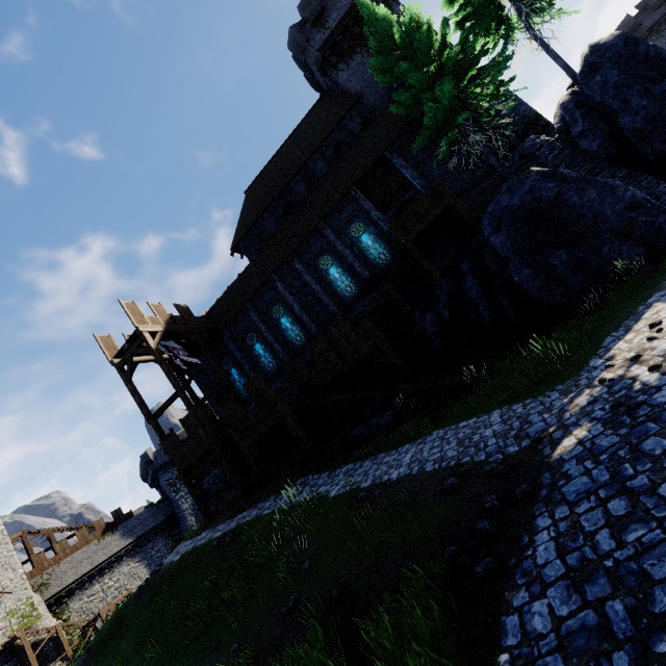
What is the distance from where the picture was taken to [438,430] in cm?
1124

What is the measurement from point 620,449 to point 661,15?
5637 centimetres

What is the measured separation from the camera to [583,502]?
434 cm

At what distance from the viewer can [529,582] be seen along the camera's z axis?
3824mm

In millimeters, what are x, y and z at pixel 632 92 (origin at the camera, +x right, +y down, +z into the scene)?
(12894, -10382, 14352)

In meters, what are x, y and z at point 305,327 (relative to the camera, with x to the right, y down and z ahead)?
(-1.92, -0.40, 23.23)

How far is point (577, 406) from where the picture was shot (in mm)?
6910

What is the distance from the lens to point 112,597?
38.2 m

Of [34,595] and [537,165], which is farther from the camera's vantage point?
[34,595]

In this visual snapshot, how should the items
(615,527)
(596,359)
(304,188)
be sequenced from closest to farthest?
1. (615,527)
2. (596,359)
3. (304,188)

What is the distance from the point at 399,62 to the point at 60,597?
185 ft

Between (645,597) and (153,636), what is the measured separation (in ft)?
50.0

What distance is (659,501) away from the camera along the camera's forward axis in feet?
11.6

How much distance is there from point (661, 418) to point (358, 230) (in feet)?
62.5

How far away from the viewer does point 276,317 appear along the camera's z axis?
24.2m

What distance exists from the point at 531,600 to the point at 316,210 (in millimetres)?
22598

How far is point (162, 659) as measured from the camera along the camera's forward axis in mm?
10047

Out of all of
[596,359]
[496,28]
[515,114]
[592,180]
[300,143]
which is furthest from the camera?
[300,143]

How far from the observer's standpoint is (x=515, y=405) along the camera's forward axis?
9289 mm

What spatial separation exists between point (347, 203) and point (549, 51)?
12.2 meters

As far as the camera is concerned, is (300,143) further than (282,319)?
Yes

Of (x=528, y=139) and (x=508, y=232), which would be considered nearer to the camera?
(x=508, y=232)

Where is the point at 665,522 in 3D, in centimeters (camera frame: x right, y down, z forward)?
(327, 187, 328)
